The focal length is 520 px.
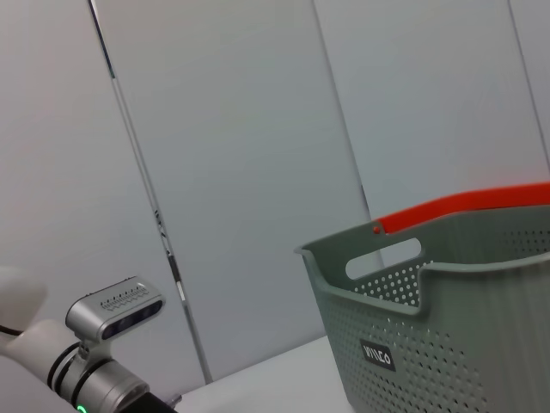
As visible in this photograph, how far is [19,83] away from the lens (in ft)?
2.646

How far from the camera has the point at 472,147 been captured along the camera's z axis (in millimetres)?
681

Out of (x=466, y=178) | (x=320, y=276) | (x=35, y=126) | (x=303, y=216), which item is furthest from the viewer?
(x=303, y=216)

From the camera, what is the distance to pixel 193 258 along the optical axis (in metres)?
0.877

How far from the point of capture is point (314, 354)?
865mm

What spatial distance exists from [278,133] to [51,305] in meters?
0.465

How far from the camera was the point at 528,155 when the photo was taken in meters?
0.602

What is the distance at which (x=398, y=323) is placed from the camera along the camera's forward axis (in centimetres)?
41.8

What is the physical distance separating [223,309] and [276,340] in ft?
0.364

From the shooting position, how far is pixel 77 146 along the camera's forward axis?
2.716 ft

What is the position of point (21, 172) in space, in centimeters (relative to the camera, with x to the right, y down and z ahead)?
(-39.7, -5.4, 80.4)

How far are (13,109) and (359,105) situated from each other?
21.72 inches

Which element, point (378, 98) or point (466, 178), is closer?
point (466, 178)

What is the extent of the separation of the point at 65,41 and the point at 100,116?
126mm

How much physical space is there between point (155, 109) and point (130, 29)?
13.4 cm

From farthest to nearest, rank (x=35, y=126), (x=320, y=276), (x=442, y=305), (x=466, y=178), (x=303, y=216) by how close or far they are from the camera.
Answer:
1. (x=303, y=216)
2. (x=35, y=126)
3. (x=466, y=178)
4. (x=320, y=276)
5. (x=442, y=305)

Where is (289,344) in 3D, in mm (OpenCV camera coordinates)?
(15, 242, 925)

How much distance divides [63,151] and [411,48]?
54.8 cm

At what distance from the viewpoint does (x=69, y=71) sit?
82.7 centimetres

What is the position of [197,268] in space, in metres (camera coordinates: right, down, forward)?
(-0.141, 0.101, 0.878)

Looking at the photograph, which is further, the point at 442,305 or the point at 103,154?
the point at 103,154

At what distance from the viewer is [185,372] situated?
87.2cm

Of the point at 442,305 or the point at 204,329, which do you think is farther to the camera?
the point at 204,329
